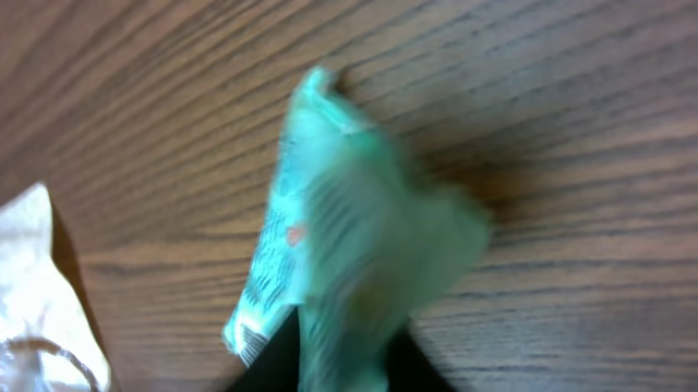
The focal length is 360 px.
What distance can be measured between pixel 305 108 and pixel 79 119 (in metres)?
0.123

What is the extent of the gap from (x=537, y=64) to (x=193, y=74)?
0.130 m

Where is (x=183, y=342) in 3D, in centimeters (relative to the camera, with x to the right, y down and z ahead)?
(-8.0, 7.3, 17.3)

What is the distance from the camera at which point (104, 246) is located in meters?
0.180

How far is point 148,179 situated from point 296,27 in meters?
0.097

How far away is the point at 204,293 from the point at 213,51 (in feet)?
0.351

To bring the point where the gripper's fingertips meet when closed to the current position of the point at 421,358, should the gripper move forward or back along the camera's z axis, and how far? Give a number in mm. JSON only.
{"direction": "back", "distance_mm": 30}

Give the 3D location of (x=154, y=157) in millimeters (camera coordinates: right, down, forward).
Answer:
(-88, -17, 161)

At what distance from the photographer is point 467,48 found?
0.114m

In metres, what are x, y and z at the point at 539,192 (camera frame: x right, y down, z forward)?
(0.063, -0.001, 0.114)

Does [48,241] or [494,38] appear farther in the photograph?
[48,241]

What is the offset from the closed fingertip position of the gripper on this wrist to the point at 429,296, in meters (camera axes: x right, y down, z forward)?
(0.030, 0.002, 0.033)

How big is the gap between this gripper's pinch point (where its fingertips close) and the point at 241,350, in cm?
8.7

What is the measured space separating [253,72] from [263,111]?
16 millimetres

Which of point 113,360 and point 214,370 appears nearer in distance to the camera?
point 214,370

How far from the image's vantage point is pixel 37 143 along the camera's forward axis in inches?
7.25

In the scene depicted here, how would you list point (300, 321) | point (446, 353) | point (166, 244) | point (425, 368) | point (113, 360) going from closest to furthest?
point (425, 368) → point (300, 321) → point (446, 353) → point (166, 244) → point (113, 360)

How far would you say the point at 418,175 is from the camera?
12.5 cm

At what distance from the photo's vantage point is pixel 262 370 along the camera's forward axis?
6.1cm

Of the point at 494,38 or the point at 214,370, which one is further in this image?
the point at 214,370

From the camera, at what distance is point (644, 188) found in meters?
0.105

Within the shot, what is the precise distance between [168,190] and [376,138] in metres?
0.100

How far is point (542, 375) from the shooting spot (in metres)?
0.122

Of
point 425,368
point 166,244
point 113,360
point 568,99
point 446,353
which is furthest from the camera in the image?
point 113,360

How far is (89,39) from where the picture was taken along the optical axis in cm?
16.3

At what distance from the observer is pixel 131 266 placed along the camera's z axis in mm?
176

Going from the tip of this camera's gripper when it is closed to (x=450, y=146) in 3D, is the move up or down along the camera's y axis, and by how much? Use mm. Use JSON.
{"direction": "up", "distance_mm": 51}
